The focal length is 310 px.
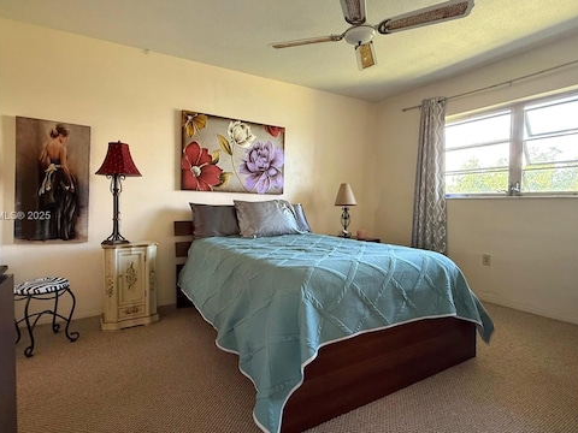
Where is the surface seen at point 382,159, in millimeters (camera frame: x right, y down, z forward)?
(1343, -829, 4534)

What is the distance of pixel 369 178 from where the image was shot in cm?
465

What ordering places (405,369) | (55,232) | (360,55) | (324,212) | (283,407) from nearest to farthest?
1. (283,407)
2. (405,369)
3. (360,55)
4. (55,232)
5. (324,212)

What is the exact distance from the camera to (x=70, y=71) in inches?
106

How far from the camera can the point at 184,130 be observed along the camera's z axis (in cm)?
318

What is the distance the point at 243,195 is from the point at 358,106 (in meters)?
2.21

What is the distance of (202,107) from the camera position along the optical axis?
3302 mm

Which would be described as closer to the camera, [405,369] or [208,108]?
[405,369]

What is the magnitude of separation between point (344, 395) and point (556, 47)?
349cm

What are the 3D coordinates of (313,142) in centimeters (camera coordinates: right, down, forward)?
(32, -98, 411)

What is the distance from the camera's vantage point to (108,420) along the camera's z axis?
4.78 feet

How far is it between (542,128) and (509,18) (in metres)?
1.16

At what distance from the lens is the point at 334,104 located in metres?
4.26

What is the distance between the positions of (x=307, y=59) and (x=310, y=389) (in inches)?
117

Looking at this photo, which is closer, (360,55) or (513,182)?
(360,55)

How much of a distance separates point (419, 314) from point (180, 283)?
2151mm

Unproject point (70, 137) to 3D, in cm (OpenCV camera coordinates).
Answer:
(-191, -69, 267)

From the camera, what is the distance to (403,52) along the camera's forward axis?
119 inches

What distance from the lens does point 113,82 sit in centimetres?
286

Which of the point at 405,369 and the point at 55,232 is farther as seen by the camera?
the point at 55,232

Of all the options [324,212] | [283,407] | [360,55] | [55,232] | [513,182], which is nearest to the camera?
[283,407]

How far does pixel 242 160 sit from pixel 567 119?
10.4 feet

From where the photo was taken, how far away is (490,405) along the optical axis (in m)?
1.64
